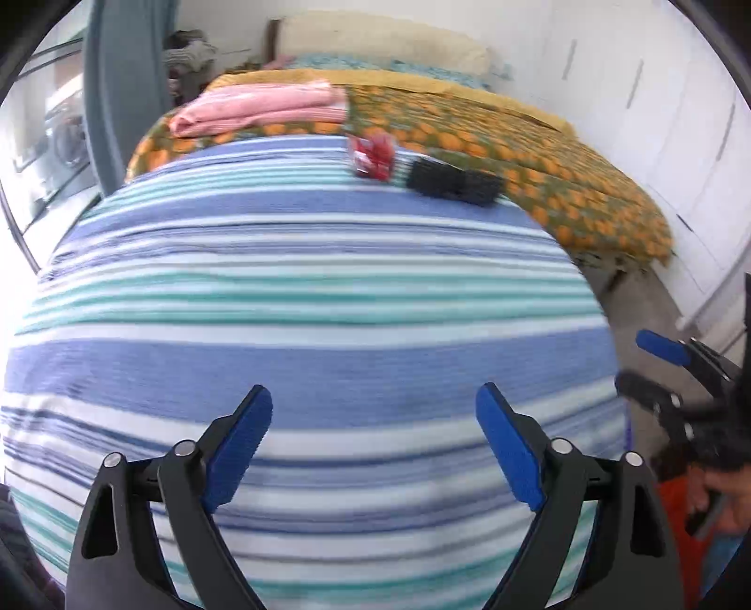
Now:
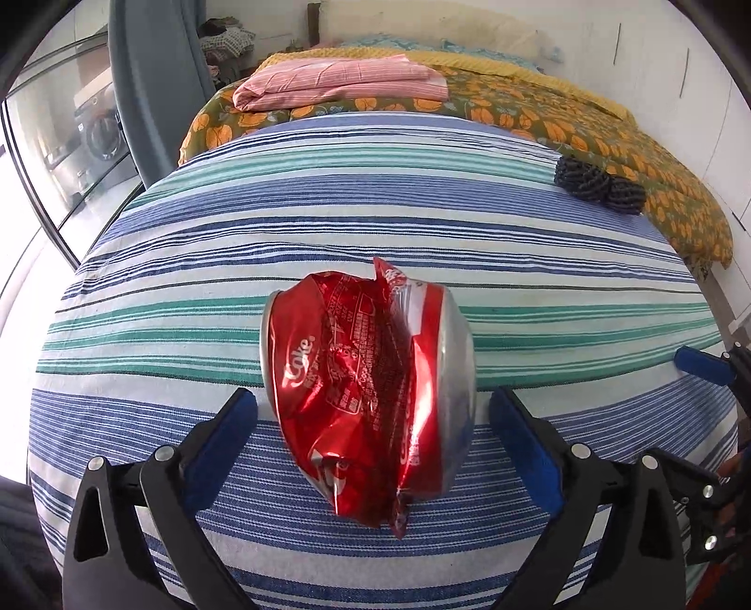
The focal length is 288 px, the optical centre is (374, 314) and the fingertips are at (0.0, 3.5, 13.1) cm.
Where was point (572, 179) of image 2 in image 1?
[419, 180]
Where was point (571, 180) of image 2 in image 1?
[418, 181]
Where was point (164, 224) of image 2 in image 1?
[106, 231]
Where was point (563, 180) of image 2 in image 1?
[409, 182]
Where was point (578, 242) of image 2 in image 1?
[403, 229]
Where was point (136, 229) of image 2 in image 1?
[87, 235]
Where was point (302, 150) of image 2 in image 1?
[207, 175]
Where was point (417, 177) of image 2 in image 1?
[284, 192]
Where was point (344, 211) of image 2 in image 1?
[221, 221]
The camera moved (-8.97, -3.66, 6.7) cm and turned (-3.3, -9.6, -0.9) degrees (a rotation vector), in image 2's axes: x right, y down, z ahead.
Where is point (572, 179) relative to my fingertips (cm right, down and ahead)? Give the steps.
Match in image 1: (419, 180)
Lens distortion: too large to triangulate
Estimated depth ≈ 20.4 cm
Right of the camera ≈ 18.9 cm
Down from the camera ≈ -12.9 cm
From the fingertips = (right, down, depth) - fingertips = (18.9, -12.9, 20.4) - (0.0, 3.5, 13.1) = (18.9, -16.4, 7.3) cm
If I closed now, would that point be between the fingertips? no
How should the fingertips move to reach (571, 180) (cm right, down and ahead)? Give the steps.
Match in image 1: (418, 181)
Lens distortion: too large to triangulate
Estimated depth ≈ 20.5 cm
Right of the camera ≈ 18.9 cm
Down from the camera ≈ -12.9 cm
From the fingertips = (right, down, depth) - fingertips = (18.9, -12.9, 20.5) - (0.0, 3.5, 13.1) = (18.9, -16.4, 7.4) cm
If I closed now, would that point be between the fingertips? no
